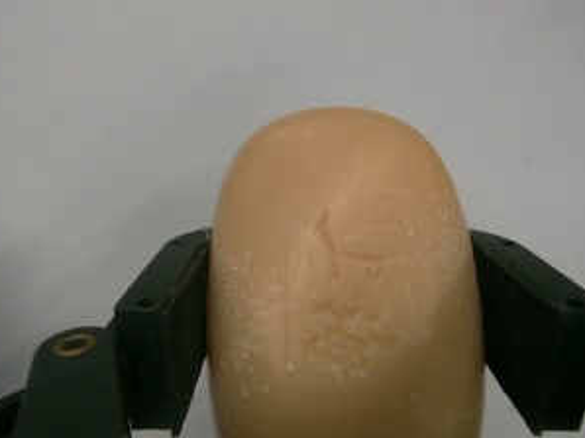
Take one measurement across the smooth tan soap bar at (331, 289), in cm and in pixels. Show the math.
True size ≈ 5.2 cm
Edges: (211, 289), (476, 289)
Size in the image = 476 − 211 = 265 px
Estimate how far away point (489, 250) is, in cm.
8.8
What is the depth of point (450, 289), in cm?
7.9
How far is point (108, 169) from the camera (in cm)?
18.8
